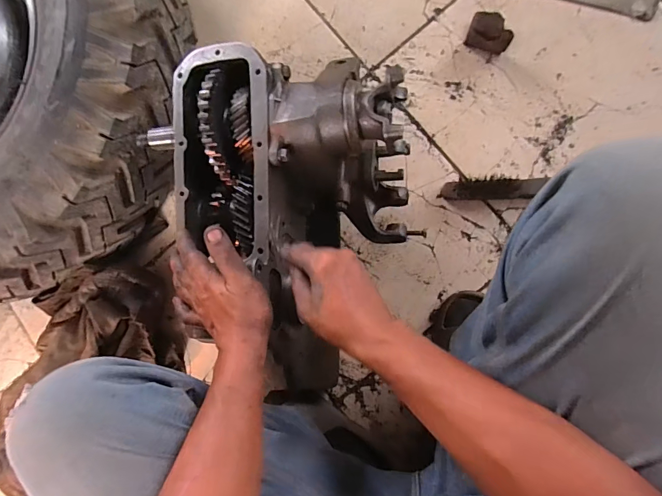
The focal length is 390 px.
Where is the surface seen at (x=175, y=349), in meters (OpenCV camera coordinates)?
(-0.272, 0.177, 0.682)

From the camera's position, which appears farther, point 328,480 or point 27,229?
point 27,229

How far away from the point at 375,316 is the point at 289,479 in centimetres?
18.3

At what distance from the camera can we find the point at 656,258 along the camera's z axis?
25.5 centimetres

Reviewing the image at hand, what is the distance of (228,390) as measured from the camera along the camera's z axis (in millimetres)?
350

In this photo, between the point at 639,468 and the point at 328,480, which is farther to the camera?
the point at 328,480

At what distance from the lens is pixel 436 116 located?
26.05 inches

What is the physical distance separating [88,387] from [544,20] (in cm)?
80.1

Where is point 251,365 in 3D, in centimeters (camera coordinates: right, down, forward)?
(-7.6, 11.2, 37.1)

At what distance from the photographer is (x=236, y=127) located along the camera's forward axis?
46.9 cm

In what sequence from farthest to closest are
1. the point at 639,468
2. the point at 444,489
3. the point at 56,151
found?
the point at 56,151
the point at 444,489
the point at 639,468

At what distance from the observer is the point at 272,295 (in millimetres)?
460

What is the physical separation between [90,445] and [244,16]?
28.25 inches

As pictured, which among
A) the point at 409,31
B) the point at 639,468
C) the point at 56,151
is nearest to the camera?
the point at 639,468

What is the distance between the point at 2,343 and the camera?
2.463 ft

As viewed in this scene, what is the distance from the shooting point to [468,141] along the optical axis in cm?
64.9

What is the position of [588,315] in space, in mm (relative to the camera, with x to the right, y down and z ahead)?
(180, 48, 273)

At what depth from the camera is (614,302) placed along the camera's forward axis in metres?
0.266

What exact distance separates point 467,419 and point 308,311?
6.38 inches

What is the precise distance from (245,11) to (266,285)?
56.5 cm

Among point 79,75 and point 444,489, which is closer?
point 444,489

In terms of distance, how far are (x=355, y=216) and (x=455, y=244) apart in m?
0.197

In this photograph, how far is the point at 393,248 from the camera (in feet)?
2.167
